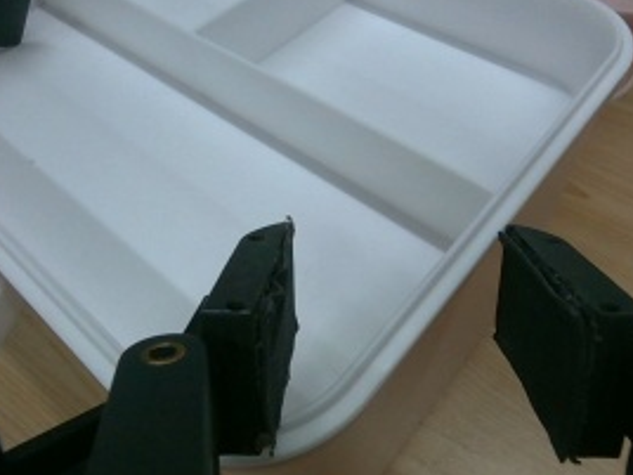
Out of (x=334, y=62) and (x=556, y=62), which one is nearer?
(x=556, y=62)

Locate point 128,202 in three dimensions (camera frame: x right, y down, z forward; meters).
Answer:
(-0.061, -0.012, 0.172)

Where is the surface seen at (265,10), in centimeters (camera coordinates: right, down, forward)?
(-1.9, -8.5, 19.2)

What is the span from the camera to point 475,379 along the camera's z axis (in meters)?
0.212

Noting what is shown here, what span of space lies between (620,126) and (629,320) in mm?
273

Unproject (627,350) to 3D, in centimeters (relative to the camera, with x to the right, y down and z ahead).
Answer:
(4.0, 1.5, 6.3)

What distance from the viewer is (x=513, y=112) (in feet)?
0.542

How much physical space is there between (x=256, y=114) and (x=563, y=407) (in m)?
0.139

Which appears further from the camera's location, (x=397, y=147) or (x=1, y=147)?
(x=1, y=147)

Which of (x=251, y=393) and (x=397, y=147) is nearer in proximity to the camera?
(x=251, y=393)

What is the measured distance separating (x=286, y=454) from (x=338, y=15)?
183mm

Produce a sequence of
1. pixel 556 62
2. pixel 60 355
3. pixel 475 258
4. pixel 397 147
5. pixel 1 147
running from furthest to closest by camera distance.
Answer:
pixel 60 355
pixel 1 147
pixel 556 62
pixel 397 147
pixel 475 258

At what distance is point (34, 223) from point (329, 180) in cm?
9.5

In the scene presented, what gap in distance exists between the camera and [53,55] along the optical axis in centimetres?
21.2

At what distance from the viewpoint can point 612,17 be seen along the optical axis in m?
0.137

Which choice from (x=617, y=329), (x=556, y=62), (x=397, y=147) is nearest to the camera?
(x=617, y=329)

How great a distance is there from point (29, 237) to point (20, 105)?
62 mm

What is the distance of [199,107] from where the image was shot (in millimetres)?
192

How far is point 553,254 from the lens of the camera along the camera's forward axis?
8.0 cm

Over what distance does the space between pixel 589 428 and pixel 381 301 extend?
2.79 inches

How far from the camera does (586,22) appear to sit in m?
0.145

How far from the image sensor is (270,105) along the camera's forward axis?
0.171 metres

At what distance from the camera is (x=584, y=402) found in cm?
6.6
